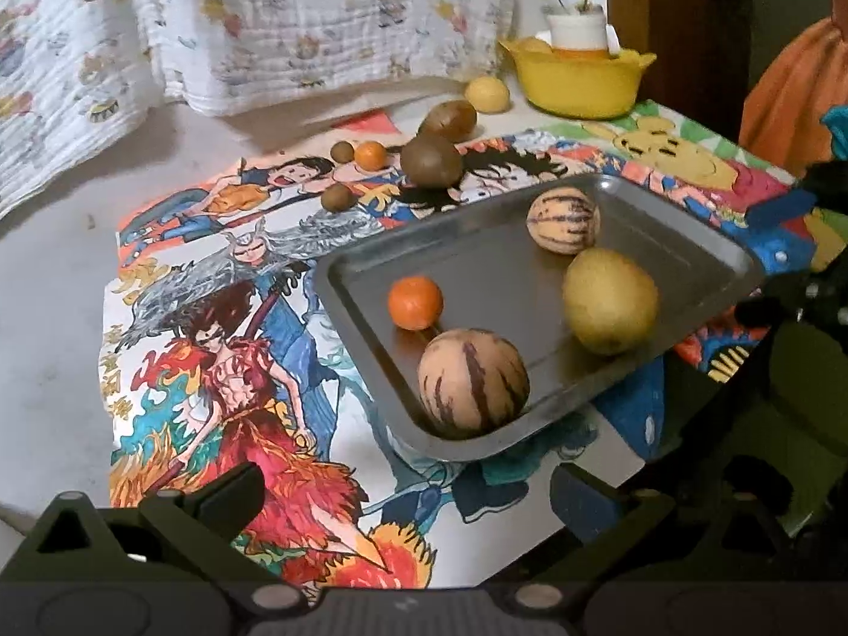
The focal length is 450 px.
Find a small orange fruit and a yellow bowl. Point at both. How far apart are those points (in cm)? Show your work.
Small orange fruit: at (414, 302), depth ~ 25.6 cm
Yellow bowl: at (569, 87), depth ~ 47.2 cm
Gap in the image plane ~ 37.6 cm
Depth gap = 47.2 - 25.6 = 21.6 cm
Straight-line distance = sqrt(gap in the image plane**2 + depth gap**2) = sqrt(37.6**2 + 21.6**2) = 43.4 cm
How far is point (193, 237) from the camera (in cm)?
39.5
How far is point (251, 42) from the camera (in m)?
0.367
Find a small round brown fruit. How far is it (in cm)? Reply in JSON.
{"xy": [431, 163], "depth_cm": 38.0}
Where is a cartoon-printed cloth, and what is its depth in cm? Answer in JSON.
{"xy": [226, 365], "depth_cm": 26.9}
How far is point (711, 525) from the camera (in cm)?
6.9
